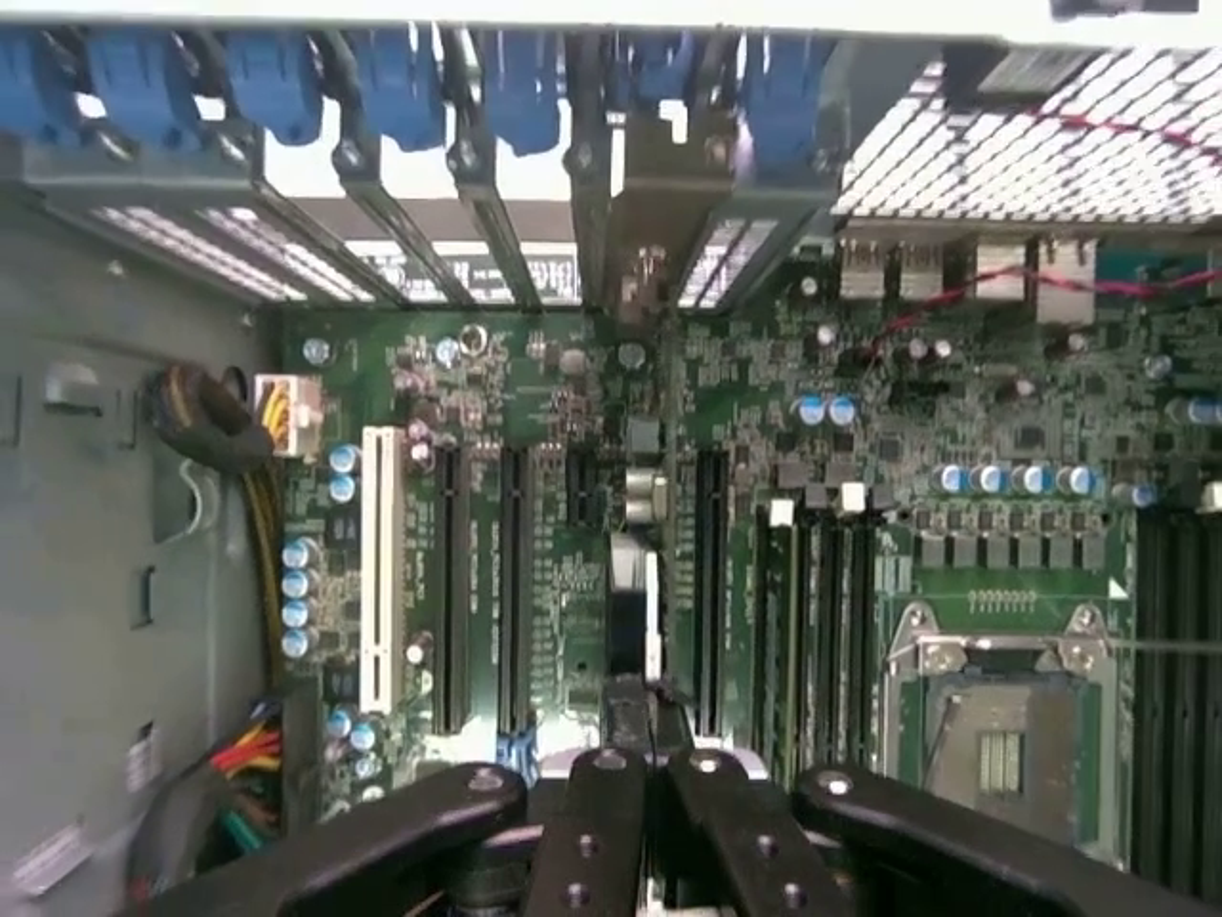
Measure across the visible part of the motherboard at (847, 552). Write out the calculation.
Actual size ≈ 29.3 cm
Endpoints: (285, 548), (1207, 555)
Size in the image = √((1207 - 285)² + (555 - 548)²) = 922 px
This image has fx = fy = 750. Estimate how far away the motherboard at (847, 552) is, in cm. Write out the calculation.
Distance from the camera = focal length · actual size / size in the image = 750 · 29.3 / 922 = 23.8 cm
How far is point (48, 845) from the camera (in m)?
0.150
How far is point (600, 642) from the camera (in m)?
0.241
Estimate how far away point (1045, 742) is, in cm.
24.1
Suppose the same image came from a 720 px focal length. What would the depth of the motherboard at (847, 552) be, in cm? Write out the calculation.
Distance from the camera = focal length · actual size / size in the image = 720 · 29.3 / 922 = 22.9 cm
